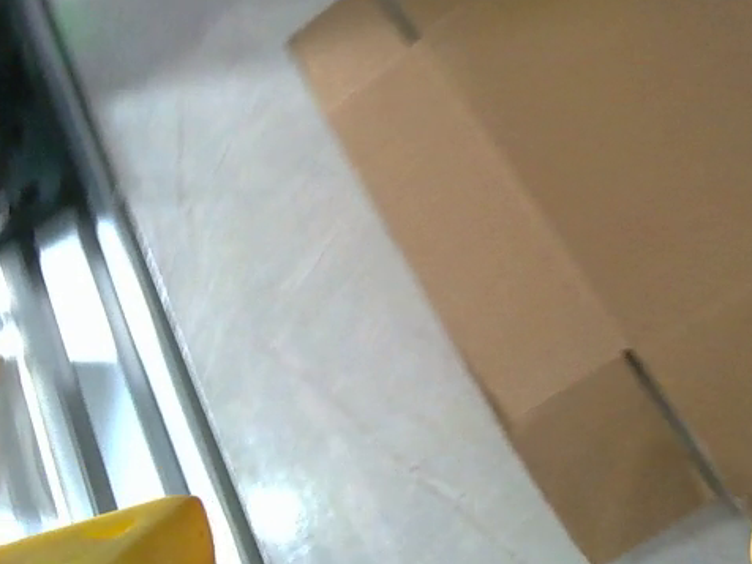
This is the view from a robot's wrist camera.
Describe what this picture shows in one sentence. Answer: A slightly blurry, tilted close-up shows a creased, slotted sheet of brown cardboard lying on a light grey surface beside a shiny metal rail structure, with part of a yellow gripper at the bottom left.
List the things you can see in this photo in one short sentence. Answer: A flattened piece of brown cardboard, a pale grey surface, shiny metal rails and a yellow gripper tip are in view.
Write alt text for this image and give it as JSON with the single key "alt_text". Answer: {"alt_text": "Unfolded brown cardboard on a pale grey surface, with shiny metal rails along the left and a yellow gripper tip in the lower left corner."}
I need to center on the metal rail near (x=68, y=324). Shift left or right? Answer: left
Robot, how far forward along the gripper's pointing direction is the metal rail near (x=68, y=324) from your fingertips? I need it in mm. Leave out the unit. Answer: 160
